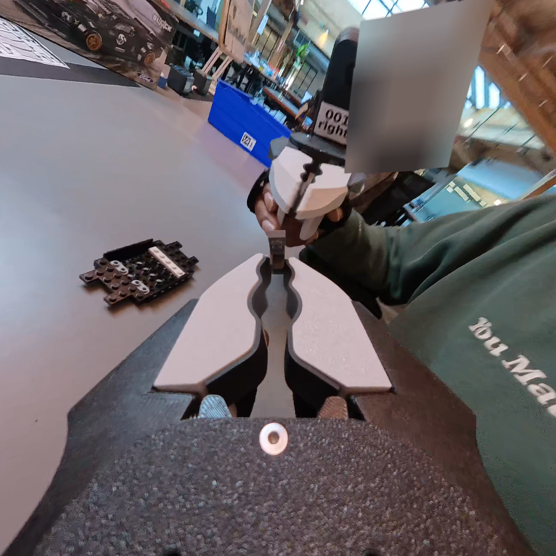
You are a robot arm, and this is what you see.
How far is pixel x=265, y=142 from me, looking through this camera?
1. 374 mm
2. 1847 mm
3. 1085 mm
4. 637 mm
4

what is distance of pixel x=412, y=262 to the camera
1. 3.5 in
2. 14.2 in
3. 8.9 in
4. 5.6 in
2

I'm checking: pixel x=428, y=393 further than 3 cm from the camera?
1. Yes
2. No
1

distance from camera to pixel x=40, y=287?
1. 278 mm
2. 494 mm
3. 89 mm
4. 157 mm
4

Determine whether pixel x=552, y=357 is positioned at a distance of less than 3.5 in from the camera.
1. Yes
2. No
2

